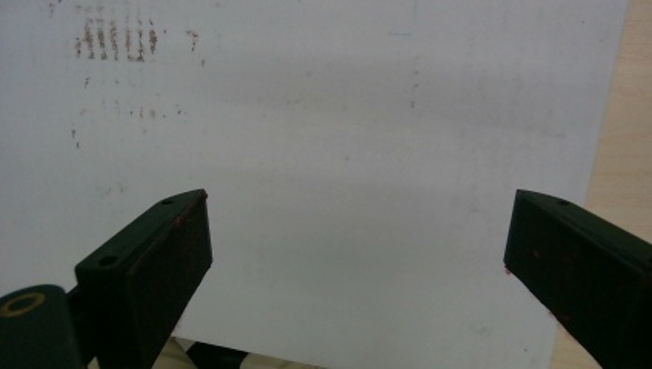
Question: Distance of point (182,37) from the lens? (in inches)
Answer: I'd say 10.3 inches.

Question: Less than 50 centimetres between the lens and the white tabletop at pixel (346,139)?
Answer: Yes

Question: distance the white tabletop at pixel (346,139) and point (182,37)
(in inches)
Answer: I'd say 6.0 inches.

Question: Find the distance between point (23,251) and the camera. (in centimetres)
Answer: 32.0 centimetres or so.

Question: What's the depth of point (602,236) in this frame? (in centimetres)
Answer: Close to 6.8 centimetres.

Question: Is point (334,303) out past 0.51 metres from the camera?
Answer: No

